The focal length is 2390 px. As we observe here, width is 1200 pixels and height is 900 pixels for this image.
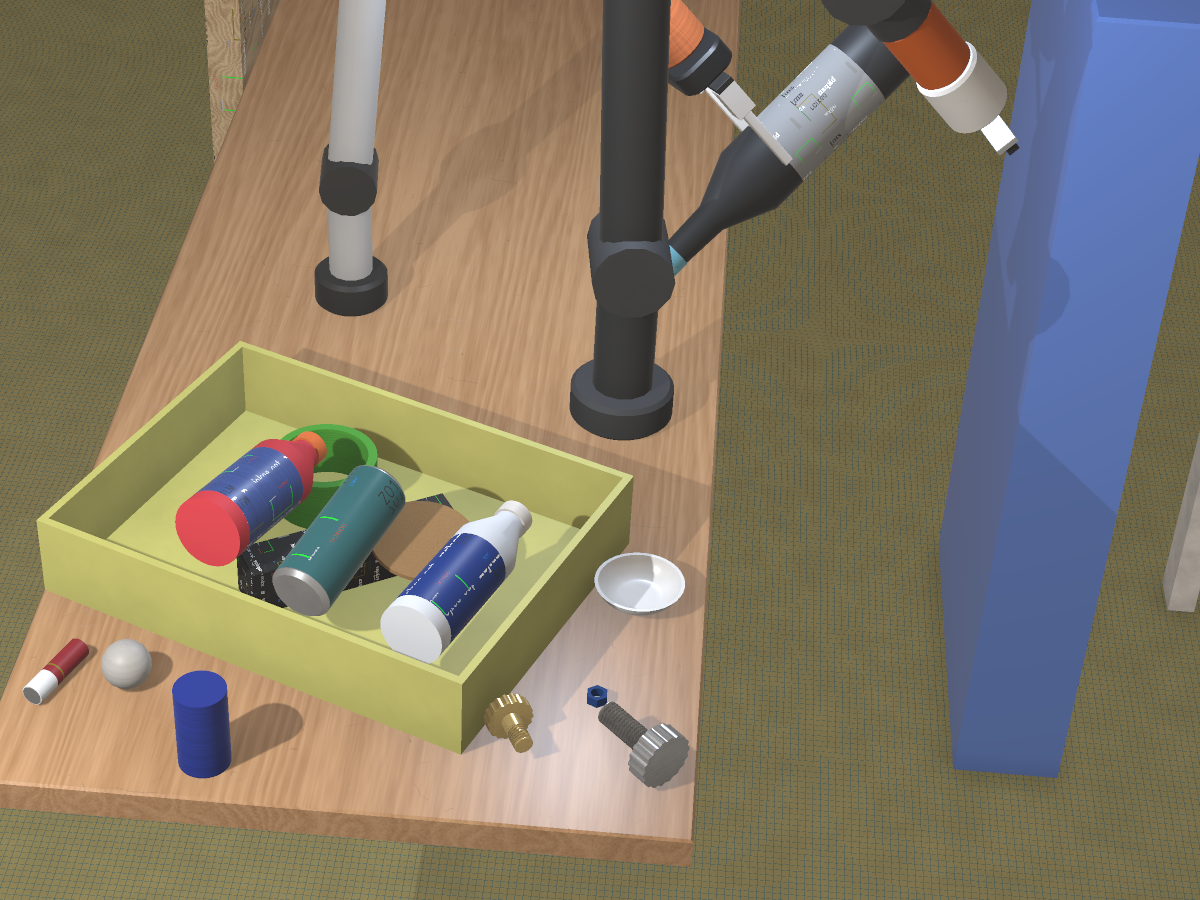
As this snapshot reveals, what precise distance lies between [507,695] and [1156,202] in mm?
1129

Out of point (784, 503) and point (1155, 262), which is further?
point (784, 503)

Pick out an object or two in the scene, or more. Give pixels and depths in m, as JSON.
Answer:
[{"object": "bottle", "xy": [455, 584], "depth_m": 1.892}, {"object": "ball", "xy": [126, 664], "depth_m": 1.887}]

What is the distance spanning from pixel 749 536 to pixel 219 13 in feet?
3.846

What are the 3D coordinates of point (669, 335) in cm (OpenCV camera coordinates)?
(6.8, -11.3, 234.7)

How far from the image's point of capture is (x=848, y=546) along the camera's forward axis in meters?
3.547

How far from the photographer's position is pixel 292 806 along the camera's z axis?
181.9 centimetres

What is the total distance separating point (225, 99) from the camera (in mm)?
2926

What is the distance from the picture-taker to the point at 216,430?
2.173 metres

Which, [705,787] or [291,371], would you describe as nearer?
[291,371]

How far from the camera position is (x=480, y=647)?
1967mm

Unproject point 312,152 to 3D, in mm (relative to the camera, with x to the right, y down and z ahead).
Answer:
(-313, -324, 2596)

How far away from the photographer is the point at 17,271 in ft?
13.219

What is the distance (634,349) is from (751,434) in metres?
1.608

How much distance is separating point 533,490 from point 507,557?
162 mm

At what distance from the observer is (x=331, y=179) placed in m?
2.255

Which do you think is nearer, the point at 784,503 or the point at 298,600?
the point at 298,600

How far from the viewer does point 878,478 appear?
3683 millimetres
